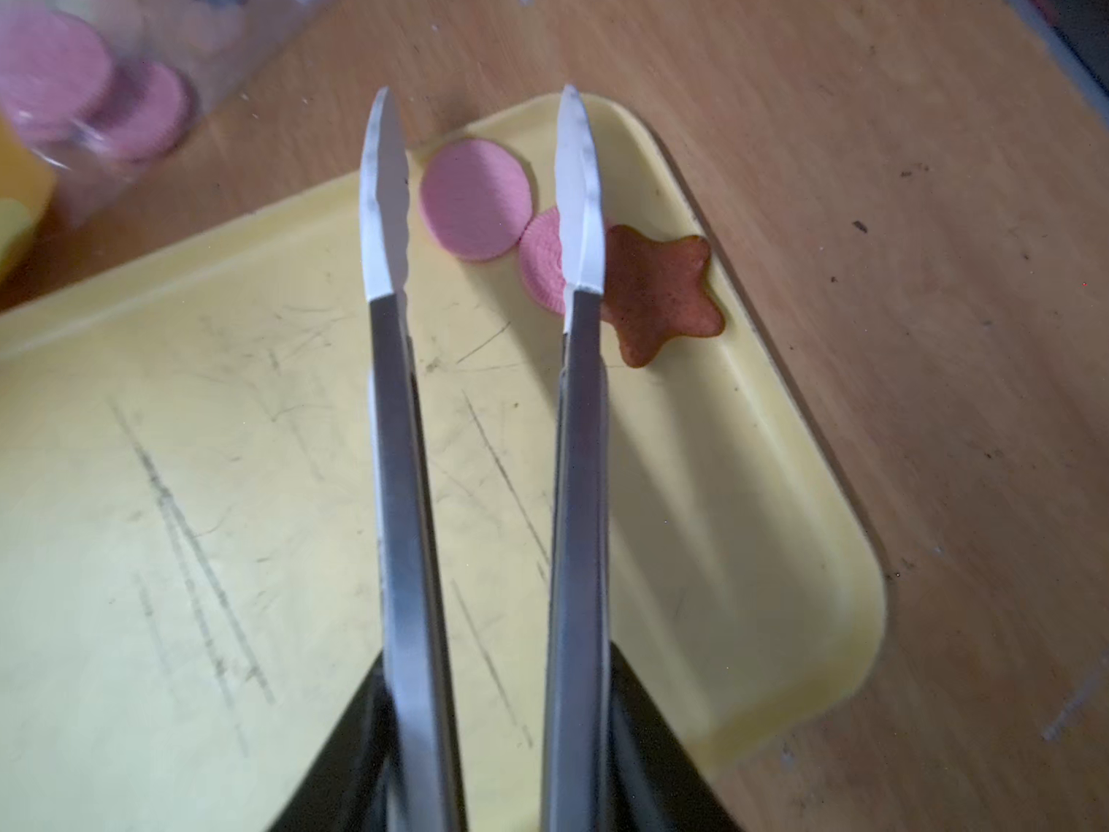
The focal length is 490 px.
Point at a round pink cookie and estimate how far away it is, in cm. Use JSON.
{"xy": [474, 191], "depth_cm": 19.5}
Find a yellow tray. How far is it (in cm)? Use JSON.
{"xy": [99, 474], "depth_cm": 17.2}
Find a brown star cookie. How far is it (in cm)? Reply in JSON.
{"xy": [659, 307], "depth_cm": 17.4}
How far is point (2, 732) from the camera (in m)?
0.156
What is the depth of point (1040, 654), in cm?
16.5
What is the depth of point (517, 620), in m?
0.164
